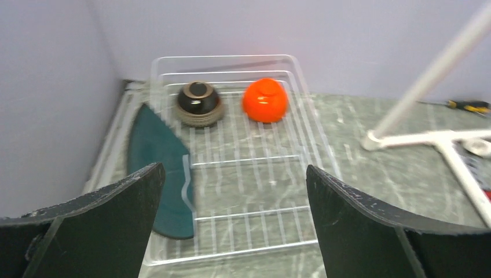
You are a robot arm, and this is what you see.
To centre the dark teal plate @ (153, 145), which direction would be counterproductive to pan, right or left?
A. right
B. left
A. right
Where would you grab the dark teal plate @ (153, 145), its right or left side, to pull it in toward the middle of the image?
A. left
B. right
B. right
